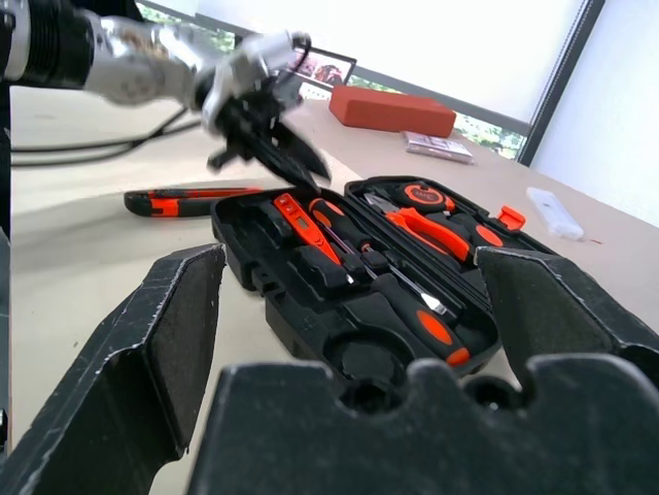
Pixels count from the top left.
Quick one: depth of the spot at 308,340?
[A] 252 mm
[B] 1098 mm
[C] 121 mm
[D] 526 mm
[A]
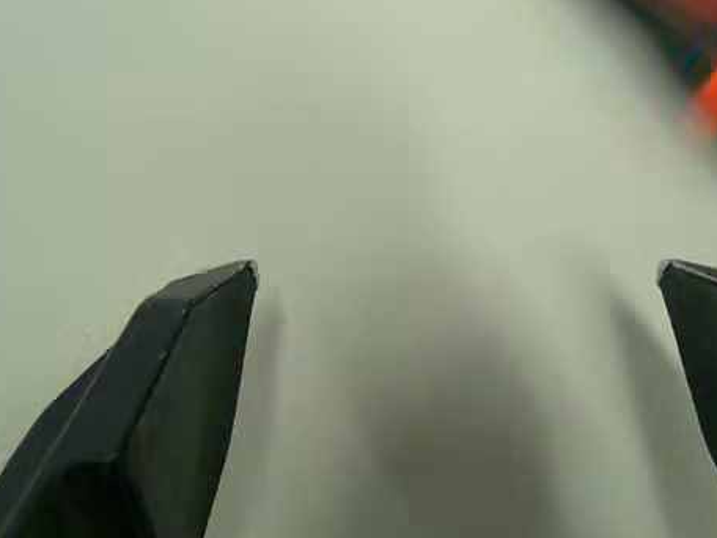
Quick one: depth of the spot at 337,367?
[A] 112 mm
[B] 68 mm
[A]
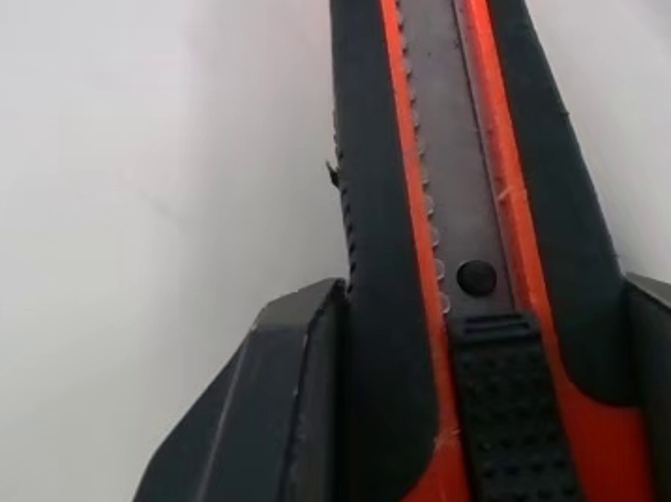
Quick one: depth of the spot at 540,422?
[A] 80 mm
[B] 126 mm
[A]
